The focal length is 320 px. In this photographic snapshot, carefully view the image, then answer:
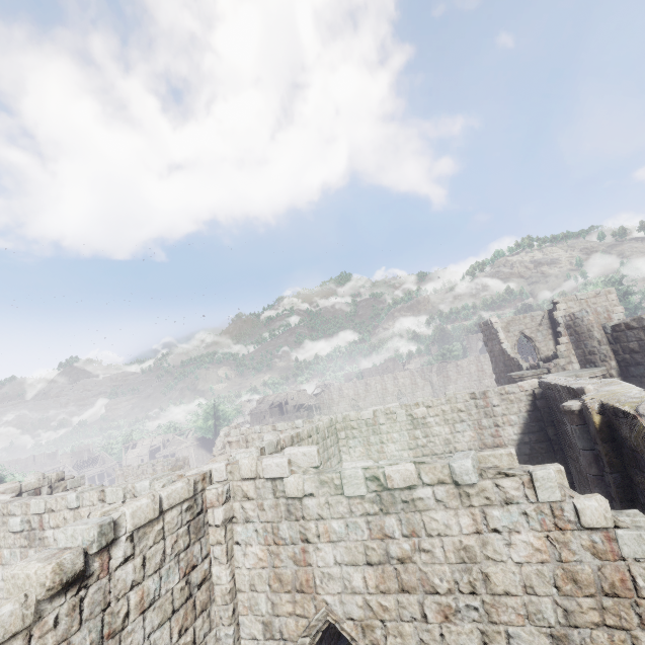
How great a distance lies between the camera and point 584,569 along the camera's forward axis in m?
4.82

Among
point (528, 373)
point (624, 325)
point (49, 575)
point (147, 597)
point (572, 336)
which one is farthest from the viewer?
point (528, 373)

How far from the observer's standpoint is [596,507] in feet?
15.8

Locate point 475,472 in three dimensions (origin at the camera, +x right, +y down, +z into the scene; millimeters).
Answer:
(2579, 2552, 5448)

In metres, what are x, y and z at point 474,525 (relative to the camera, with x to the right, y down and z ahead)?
(2.55, 3.42, 5.41)

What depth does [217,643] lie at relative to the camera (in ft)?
20.7

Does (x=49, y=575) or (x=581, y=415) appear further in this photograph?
(x=581, y=415)

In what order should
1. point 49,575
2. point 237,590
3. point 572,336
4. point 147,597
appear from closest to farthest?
point 49,575, point 147,597, point 237,590, point 572,336

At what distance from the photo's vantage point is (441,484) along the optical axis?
5662 millimetres

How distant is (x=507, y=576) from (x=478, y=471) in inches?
61.7

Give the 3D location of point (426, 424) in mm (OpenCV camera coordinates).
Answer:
(4727, 4702, 14647)

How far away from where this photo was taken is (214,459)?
774 cm

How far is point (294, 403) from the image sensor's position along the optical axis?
7264 cm

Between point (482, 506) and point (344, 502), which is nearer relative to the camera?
point (482, 506)

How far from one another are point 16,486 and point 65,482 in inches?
68.4

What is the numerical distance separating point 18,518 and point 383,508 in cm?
1031

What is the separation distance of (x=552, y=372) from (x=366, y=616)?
751 inches

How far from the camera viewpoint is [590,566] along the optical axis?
4801 mm

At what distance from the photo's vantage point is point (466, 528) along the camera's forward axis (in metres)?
5.44

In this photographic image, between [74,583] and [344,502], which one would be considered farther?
[344,502]

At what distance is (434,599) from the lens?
541 centimetres

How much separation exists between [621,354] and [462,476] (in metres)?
12.7

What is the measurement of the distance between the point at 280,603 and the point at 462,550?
3.66 metres
